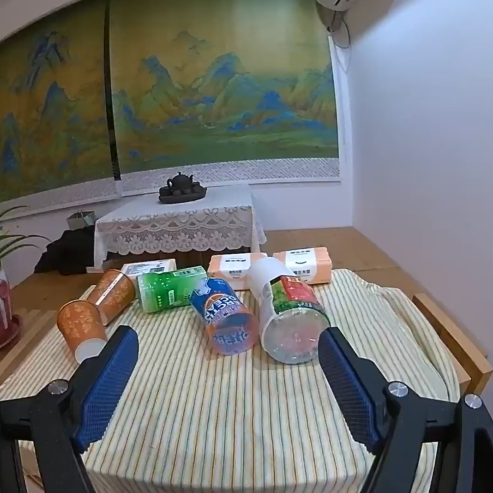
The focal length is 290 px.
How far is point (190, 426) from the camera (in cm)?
25.5
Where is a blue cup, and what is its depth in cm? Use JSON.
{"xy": [228, 317], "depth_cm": 34.1}
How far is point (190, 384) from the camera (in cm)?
31.7
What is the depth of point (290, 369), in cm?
32.7
